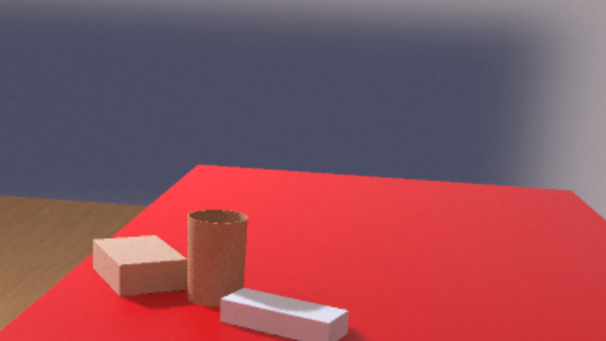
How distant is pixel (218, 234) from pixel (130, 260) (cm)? 10.7
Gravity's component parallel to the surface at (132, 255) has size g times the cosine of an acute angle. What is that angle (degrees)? 89
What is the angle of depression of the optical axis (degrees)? 10
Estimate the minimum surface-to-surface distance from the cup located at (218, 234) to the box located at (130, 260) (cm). 0.8
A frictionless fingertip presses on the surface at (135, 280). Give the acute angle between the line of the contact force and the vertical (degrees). 90
